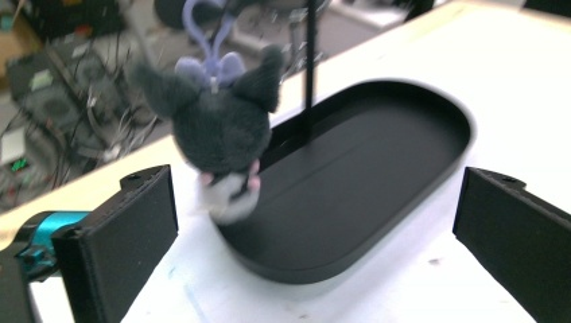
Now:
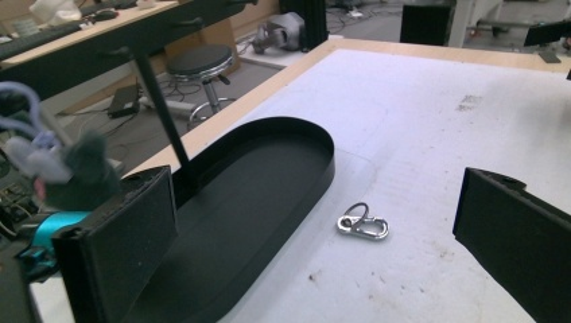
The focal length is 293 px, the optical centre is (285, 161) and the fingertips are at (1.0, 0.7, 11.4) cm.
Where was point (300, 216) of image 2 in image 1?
[427, 193]
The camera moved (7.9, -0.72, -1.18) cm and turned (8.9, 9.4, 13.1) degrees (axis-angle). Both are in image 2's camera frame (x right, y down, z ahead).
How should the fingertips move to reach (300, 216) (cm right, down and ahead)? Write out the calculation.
In image 1: (427, 193)
Lens distortion: small
Without the rotation = (427, 193) rotated by (-8.9, -9.4, -13.1) degrees = (382, 210)
Parallax in x = 382 - 300 = 82 px
Pixels from centre = 382 - 285 = 97 px
Depth = (focal length · move right - pixels from centre · move ahead) / parallax = (293 · 7.9 - 97 · (-1.18)) / 82 = (2314.7 - (-114.46)) / 82 = 2429.16 / 82 = 29.6 cm
Right of the camera = (x - centre x) · depth / focal length = (300 - 285) · 29.6 / 293 = 1.5 cm
Down from the camera = (y - centre y) · depth / focal length = (216 - 161) · 29.6 / 293 = 5.6 cm
Offset = (right, down, depth) - fingertips = (1.5, 5.6, 29.6) - (1.0, 0.7, 11.4) = (0.5, 4.9, 18.2) cm
If I closed now, would that point be between the fingertips? no
